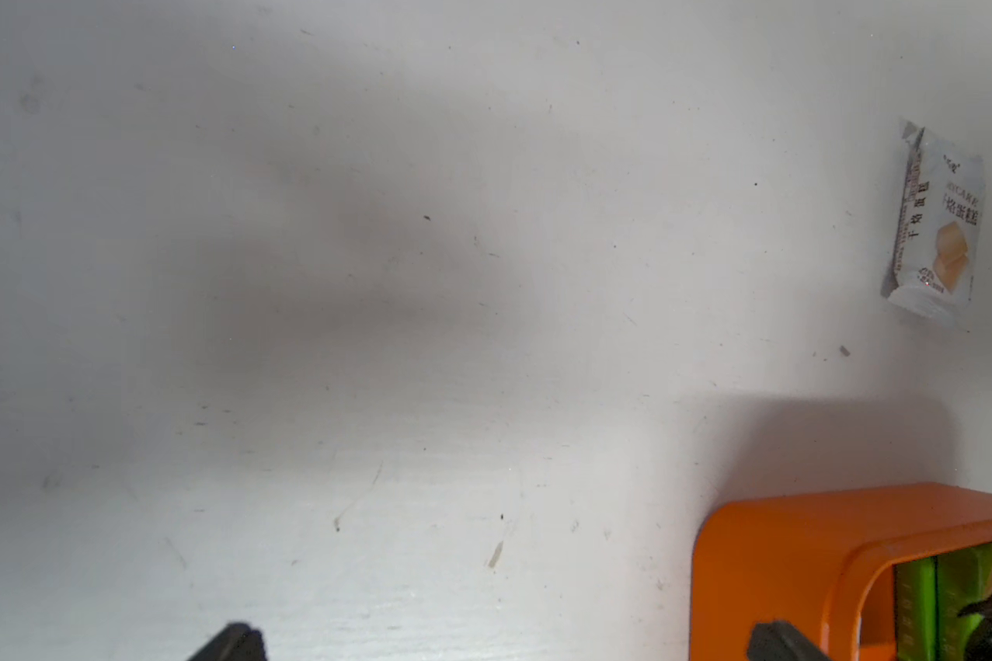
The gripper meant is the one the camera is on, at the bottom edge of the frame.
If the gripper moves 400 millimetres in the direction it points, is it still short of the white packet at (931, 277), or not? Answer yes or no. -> No
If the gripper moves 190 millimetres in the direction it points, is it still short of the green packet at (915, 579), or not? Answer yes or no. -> No
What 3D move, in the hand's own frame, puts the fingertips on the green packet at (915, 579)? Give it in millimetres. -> right by 182; down by 105; forward by 103
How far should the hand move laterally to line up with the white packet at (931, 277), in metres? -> right by 0.199
